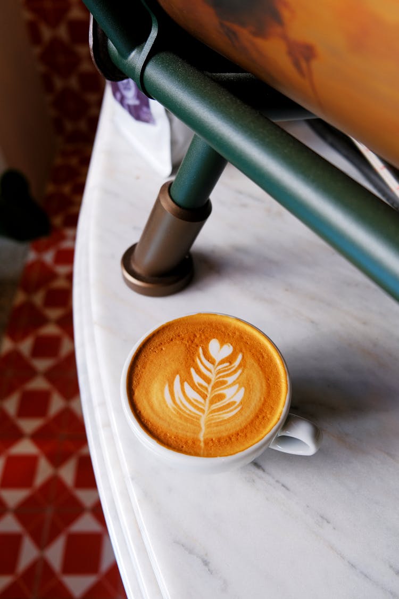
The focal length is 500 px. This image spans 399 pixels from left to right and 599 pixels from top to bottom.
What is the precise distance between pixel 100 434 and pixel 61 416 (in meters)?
0.59

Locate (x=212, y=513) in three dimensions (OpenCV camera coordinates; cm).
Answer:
(1, 11, 26)

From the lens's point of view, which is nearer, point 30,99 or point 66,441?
point 66,441

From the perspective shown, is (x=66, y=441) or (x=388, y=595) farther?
(x=66, y=441)

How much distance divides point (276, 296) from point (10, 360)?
0.69 metres

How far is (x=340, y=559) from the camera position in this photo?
0.25 m

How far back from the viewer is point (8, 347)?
0.93m

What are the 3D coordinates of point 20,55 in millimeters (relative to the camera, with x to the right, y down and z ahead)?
(-371, -505, 1027)

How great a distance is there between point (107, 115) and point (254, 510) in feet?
1.34

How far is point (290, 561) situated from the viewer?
25cm

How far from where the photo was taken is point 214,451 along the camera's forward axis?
245mm

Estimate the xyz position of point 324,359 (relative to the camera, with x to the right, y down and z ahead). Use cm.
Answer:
(8, 4, 33)

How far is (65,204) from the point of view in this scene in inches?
45.5

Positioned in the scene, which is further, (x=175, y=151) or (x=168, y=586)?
(x=175, y=151)

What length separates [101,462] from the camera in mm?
298

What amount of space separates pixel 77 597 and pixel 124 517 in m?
0.54

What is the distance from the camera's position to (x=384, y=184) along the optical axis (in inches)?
15.8

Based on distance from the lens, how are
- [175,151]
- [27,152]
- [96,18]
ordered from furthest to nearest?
1. [27,152]
2. [175,151]
3. [96,18]

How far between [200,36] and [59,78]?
1.06m

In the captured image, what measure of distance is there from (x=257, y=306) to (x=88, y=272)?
136 mm

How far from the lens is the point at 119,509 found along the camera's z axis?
27 cm

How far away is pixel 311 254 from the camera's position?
0.39 m

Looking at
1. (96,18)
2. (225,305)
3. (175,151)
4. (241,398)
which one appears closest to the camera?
(96,18)
